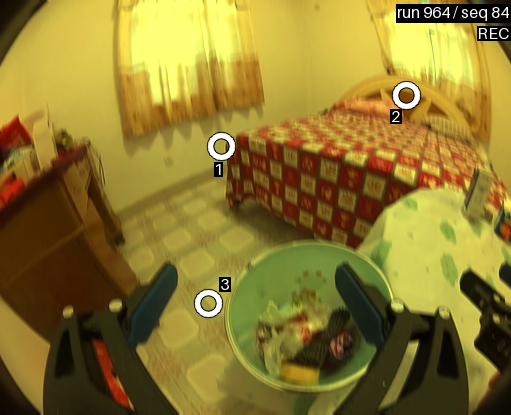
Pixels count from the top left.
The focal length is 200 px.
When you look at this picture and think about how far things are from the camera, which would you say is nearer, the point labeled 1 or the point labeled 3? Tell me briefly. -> Looks like the point labeled 3.
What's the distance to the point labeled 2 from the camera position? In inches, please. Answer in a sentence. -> It's 58.3 inches away.
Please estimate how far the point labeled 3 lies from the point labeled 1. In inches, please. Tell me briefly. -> Just about 63.2 inches.
